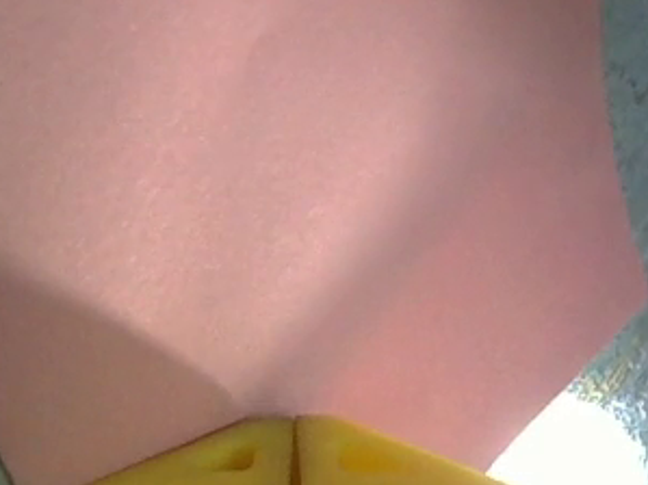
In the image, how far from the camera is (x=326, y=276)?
95 mm

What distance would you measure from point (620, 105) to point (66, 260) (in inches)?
4.24

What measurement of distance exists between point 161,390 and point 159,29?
0.034 m

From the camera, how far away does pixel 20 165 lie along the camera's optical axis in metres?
0.060

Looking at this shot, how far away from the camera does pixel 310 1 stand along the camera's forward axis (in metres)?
0.078

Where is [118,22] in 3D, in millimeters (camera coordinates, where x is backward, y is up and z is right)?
(-63, 17, -16)

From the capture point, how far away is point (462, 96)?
10.4 centimetres

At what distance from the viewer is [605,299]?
168 millimetres

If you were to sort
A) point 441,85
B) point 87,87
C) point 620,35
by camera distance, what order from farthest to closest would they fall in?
point 620,35 > point 441,85 > point 87,87

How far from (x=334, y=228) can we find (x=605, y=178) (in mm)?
74

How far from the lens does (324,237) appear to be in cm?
9.2

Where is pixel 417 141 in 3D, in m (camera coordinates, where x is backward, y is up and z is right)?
(-0.100, 0.012, 0.011)

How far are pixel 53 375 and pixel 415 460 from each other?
3.4cm

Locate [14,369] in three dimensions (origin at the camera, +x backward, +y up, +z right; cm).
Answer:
(-6.6, -1.0, -2.4)

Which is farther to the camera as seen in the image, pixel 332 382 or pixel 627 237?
pixel 627 237

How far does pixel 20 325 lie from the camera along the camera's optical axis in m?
0.065

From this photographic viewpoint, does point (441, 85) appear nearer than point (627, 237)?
Yes

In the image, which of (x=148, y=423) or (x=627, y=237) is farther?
(x=627, y=237)

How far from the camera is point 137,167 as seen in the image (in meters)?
0.069

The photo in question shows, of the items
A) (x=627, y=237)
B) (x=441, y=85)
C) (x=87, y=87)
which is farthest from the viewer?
(x=627, y=237)

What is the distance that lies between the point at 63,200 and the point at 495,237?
0.074 meters

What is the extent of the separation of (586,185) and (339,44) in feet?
0.241

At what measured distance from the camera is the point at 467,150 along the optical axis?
0.109 meters
